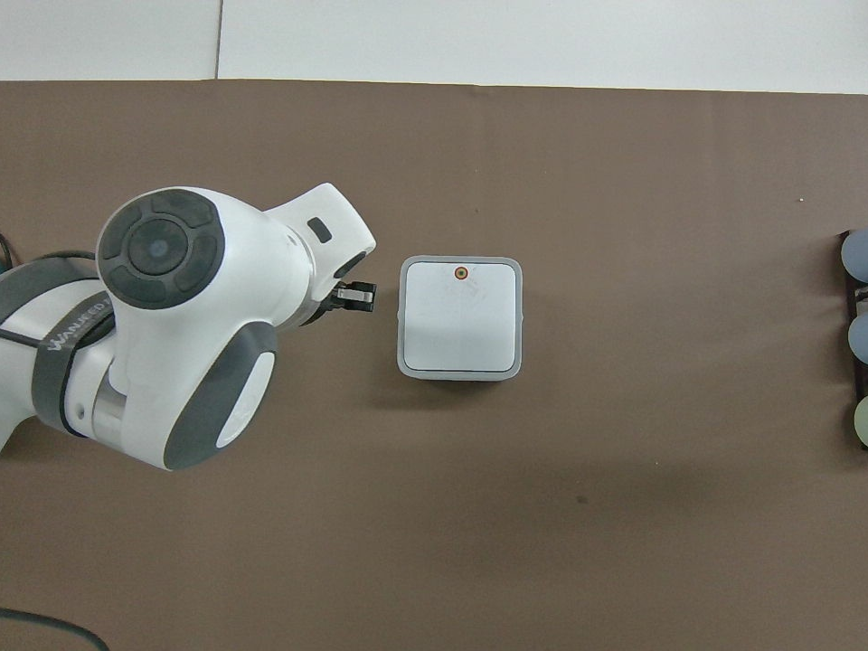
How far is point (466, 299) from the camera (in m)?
0.761
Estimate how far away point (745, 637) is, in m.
0.824
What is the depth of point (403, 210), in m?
0.901
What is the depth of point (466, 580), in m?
0.833
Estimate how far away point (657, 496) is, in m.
0.850
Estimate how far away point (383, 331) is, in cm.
88.0
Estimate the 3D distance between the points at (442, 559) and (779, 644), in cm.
46.2
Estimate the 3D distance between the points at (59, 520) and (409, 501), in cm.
46.4
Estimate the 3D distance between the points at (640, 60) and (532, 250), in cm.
34.4
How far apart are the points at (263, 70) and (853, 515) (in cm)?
106.0
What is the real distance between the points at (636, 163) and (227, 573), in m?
0.813
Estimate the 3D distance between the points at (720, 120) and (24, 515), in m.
1.125
